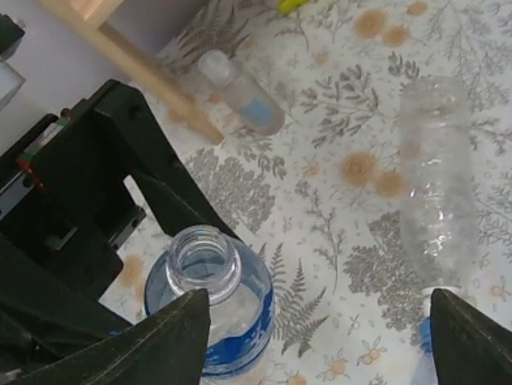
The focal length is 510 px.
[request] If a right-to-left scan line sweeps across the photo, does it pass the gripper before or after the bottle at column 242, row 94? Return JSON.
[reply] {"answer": "before"}
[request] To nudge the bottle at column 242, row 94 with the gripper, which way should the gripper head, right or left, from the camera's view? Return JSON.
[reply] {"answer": "left"}
